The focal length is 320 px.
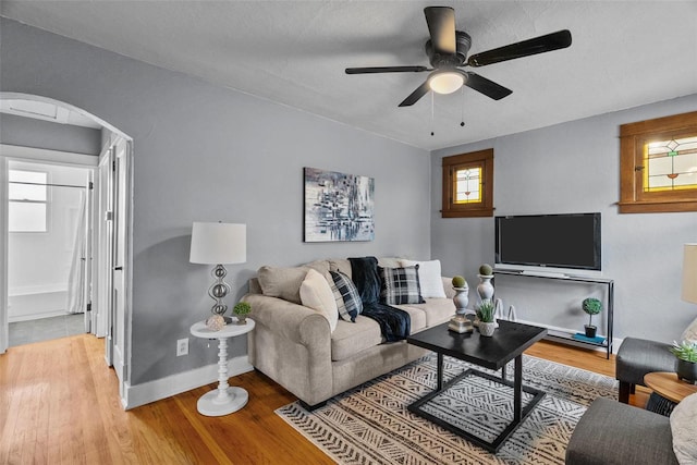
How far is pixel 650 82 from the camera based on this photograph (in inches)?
107

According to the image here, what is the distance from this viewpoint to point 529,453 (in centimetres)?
182

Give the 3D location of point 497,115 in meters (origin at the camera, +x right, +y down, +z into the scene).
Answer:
(1.65, -1.29, 3.50)

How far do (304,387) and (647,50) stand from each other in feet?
11.1

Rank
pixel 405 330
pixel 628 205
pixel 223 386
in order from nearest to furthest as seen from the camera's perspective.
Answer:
1. pixel 223 386
2. pixel 405 330
3. pixel 628 205

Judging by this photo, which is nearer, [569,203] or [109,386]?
[109,386]

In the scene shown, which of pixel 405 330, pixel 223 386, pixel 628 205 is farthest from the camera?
pixel 628 205

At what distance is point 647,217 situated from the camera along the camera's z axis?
10.5 feet

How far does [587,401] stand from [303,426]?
212cm

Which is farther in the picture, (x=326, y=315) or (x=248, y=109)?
(x=248, y=109)

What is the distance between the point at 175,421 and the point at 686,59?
177 inches

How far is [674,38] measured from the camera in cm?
210

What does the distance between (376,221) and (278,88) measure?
6.69 feet

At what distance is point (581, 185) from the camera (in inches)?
142

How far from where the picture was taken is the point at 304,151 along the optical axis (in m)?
3.39

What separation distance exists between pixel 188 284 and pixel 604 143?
4426 mm

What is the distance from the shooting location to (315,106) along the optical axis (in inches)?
128

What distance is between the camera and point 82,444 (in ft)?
6.22

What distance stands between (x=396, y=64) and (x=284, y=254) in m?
1.99

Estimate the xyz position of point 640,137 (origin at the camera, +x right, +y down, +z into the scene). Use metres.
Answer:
(3.01, -0.97, 3.25)

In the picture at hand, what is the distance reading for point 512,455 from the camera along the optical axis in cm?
181

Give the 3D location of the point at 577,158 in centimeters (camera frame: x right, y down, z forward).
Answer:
(263, -85, 363)
